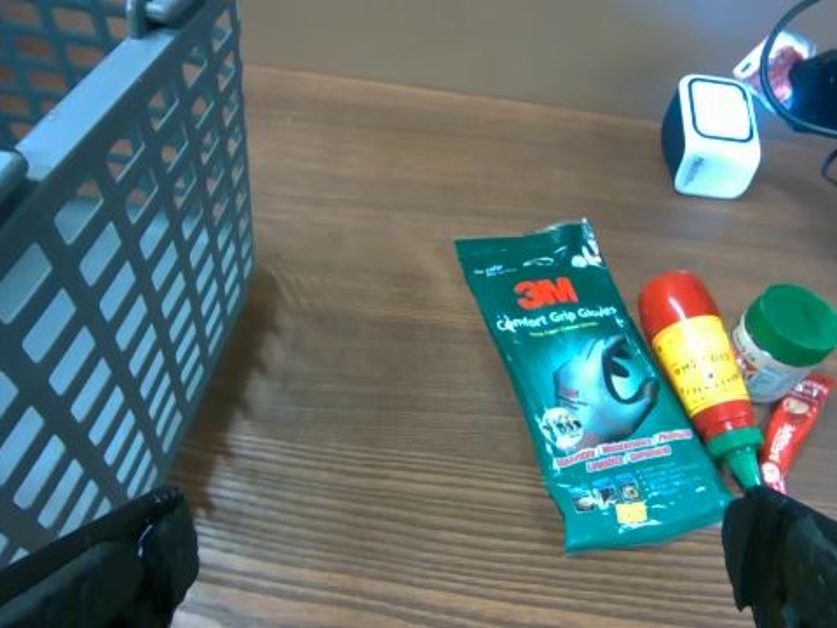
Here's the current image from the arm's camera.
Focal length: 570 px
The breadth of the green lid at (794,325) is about 2.5 inches.
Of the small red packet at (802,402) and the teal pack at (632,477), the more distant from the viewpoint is the small red packet.
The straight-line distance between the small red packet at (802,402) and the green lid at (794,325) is 3.3 inches.
